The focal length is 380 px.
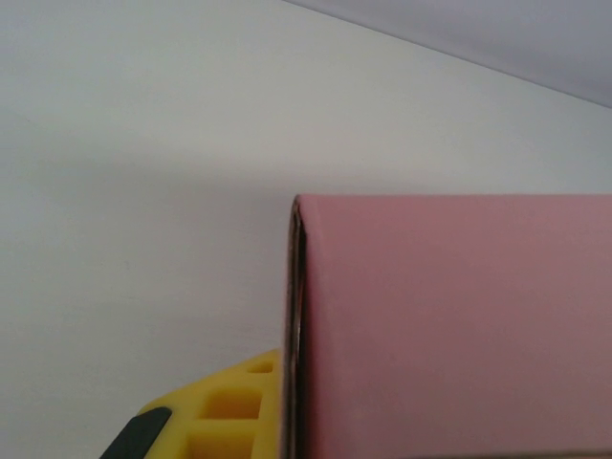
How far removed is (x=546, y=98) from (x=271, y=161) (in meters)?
0.439

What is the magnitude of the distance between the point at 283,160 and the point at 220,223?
0.258 ft

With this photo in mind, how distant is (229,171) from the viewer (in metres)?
0.267

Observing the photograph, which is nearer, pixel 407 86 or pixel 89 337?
pixel 89 337

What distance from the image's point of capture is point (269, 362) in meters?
0.083

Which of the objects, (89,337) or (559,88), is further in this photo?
(559,88)

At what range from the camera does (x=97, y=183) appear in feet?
0.754

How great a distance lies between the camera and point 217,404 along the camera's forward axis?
6.7cm

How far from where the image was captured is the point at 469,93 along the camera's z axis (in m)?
0.444

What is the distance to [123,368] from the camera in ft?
0.597

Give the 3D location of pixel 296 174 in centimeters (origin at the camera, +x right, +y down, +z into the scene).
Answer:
(-0.4, -4.2, 28.6)

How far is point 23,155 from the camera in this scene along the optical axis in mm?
225

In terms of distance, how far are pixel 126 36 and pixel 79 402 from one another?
28.1cm

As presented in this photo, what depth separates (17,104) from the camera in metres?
0.242

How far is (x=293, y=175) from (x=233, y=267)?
3.60 inches

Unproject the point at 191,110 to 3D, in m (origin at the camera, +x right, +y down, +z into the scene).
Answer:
(-0.085, -0.092, 0.288)

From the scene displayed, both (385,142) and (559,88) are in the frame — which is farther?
(559,88)

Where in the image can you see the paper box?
(460, 324)
